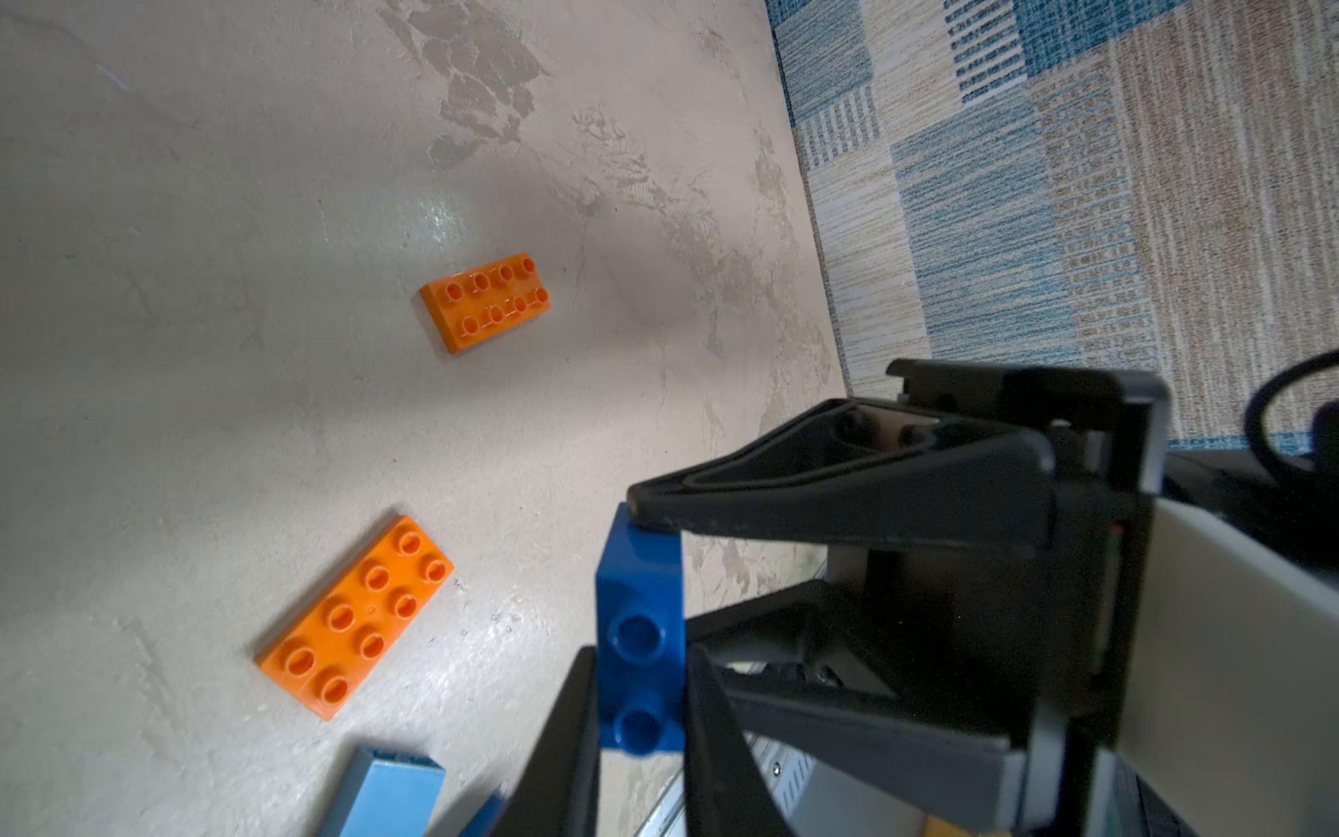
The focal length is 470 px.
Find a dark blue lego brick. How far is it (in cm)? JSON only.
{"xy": [641, 579], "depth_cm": 8.2}
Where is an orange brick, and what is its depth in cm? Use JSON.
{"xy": [355, 616], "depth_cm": 17.4}
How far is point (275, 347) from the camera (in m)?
0.176
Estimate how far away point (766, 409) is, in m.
0.462
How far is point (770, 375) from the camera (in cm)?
47.9
